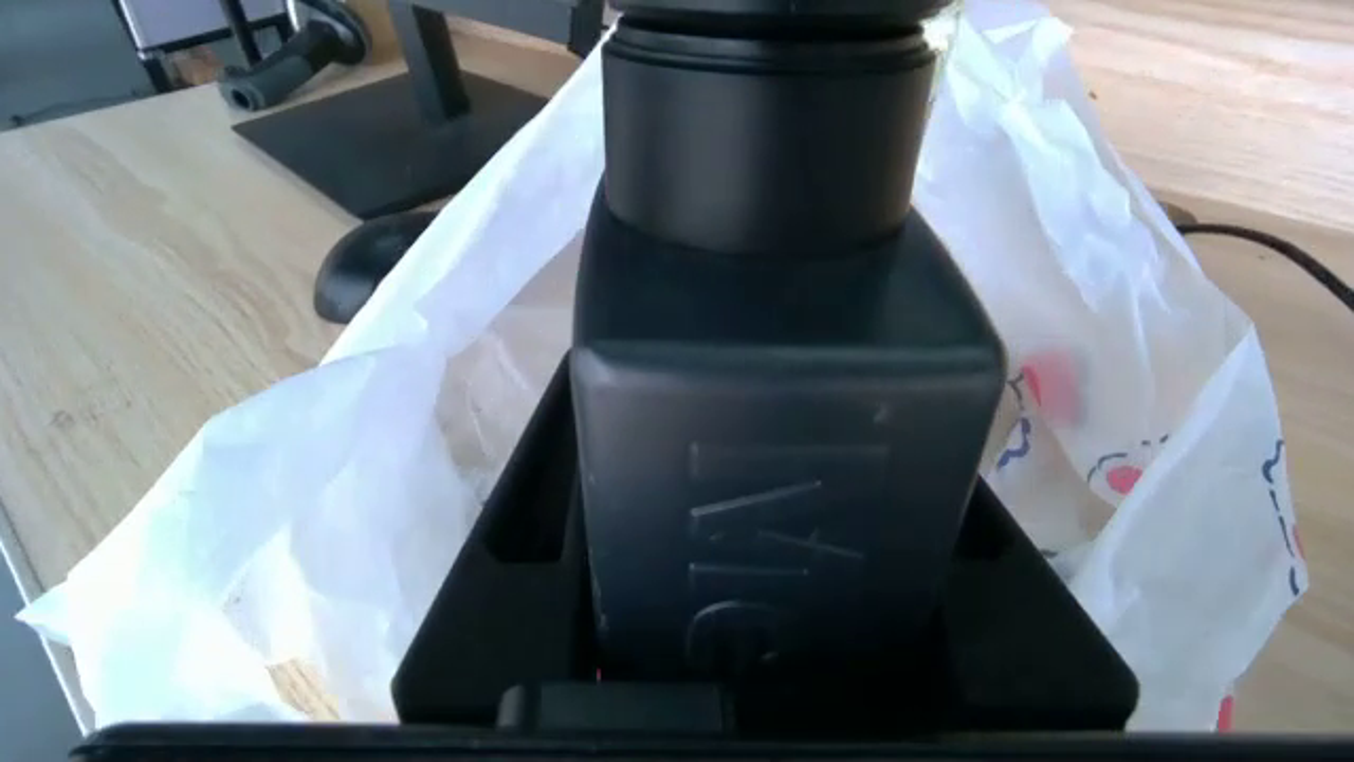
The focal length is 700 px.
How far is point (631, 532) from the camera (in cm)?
6.4
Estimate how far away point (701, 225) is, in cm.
6.5
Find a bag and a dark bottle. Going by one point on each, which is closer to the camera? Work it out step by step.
Bag: at (276, 559), depth: about 16.0 cm
Dark bottle: at (788, 360), depth: about 5.5 cm
Comparison: 5.5 < 16.0
Closer to the camera: dark bottle
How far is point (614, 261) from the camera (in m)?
0.065
